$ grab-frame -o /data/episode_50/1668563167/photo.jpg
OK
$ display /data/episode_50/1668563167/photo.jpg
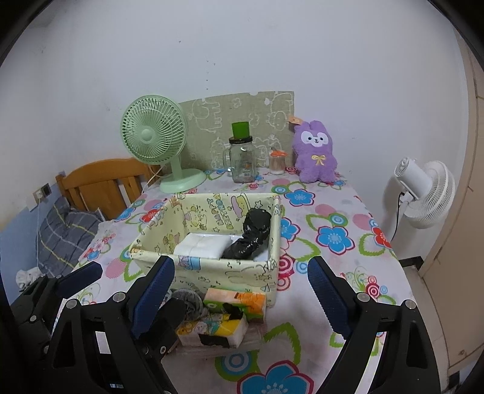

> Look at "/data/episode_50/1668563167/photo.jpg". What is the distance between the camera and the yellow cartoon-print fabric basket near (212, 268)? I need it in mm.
roughly 195 mm
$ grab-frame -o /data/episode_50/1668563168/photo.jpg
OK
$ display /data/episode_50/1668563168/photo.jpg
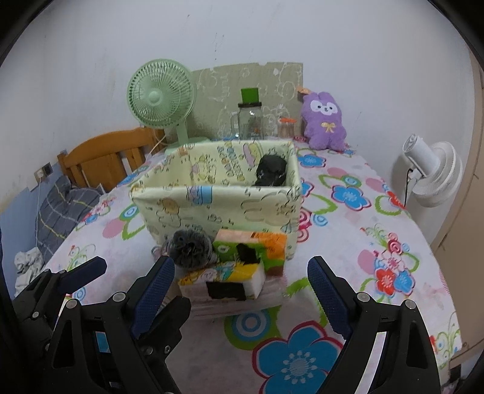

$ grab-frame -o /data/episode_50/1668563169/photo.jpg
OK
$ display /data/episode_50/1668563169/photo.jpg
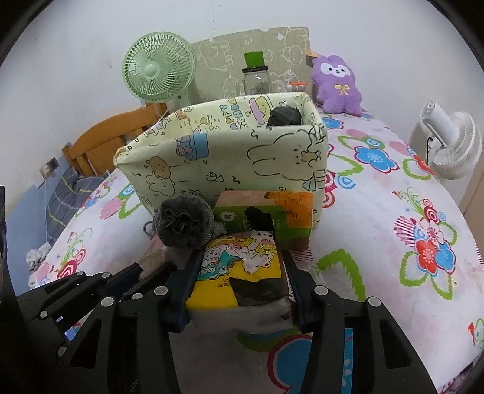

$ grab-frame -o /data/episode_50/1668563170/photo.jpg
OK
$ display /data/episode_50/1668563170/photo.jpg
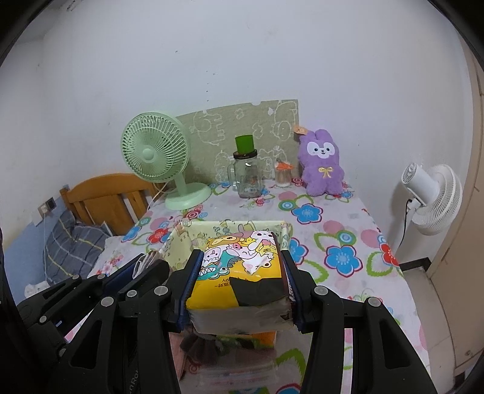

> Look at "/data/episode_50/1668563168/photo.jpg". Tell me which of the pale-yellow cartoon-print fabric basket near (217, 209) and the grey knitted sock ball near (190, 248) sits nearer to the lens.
the grey knitted sock ball
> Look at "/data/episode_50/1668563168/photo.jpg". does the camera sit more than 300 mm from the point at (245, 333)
no
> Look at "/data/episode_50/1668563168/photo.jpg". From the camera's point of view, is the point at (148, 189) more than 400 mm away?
no
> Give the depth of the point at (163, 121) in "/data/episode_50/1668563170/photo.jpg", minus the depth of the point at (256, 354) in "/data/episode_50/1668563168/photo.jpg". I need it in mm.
281 mm
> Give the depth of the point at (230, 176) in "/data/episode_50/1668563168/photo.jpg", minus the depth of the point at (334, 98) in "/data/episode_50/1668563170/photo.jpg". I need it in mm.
-169 mm
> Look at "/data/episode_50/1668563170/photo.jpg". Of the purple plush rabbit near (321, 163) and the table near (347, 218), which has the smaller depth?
the table
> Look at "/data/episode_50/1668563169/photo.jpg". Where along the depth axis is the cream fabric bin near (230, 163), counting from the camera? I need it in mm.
roughly 137 mm
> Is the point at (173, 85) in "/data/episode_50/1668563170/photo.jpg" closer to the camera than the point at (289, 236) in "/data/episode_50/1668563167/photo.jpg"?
no
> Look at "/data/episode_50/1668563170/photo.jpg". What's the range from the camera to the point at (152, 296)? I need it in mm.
roughly 70 mm
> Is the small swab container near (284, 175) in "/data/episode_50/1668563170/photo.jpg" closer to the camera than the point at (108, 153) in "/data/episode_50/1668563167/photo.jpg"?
yes
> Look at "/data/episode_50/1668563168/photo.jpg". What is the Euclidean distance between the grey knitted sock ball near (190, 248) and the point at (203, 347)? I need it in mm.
roughly 100 mm
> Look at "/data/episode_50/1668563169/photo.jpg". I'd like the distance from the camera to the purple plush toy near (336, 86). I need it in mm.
roughly 376 mm
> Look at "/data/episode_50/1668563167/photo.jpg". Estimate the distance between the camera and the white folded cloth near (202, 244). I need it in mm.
roughly 312 mm
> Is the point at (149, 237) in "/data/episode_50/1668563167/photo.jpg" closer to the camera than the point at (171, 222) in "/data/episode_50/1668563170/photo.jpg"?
yes
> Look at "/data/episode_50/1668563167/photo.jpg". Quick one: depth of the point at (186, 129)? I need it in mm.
roughly 471 mm
